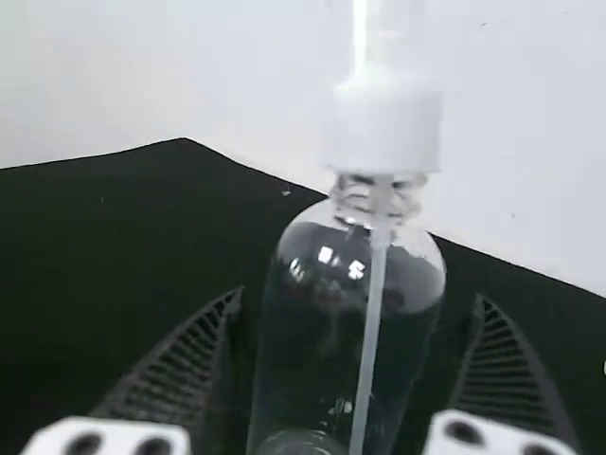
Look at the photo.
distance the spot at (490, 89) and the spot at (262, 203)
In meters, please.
It comes to 0.194 m.
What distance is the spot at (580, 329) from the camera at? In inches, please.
Estimated at 10.0 in.
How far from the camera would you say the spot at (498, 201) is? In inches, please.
It's about 13.3 in away.
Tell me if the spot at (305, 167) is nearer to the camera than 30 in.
yes
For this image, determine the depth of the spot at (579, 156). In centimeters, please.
Looks like 29.5 cm.
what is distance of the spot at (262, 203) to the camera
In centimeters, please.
The camera is 36.1 cm from the spot at (262, 203).
